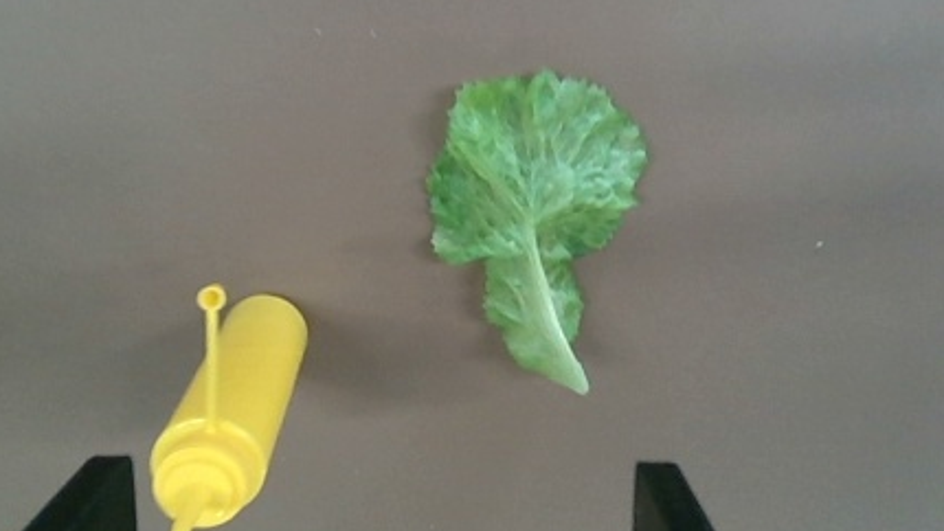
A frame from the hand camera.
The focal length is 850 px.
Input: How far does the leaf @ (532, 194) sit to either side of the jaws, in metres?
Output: 0.06 m right.
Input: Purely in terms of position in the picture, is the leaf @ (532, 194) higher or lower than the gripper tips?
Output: Higher.
